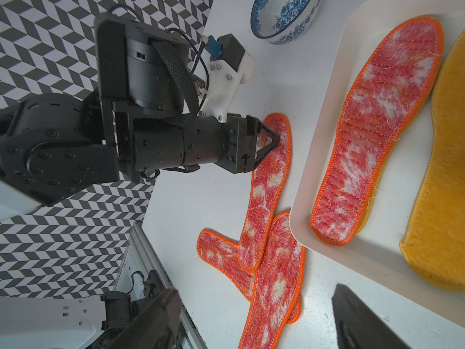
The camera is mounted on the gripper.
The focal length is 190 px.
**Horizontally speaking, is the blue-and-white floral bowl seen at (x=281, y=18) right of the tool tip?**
Yes

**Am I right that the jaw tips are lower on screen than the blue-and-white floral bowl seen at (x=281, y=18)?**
Yes

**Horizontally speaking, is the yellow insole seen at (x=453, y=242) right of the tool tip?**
Yes

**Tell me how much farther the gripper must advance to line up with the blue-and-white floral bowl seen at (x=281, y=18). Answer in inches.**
14.1 inches

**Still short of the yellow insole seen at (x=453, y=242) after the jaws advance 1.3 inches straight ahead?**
Yes

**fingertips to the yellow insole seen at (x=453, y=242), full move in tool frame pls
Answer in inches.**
Right 7.3 inches, down 1.3 inches, forward 2.7 inches

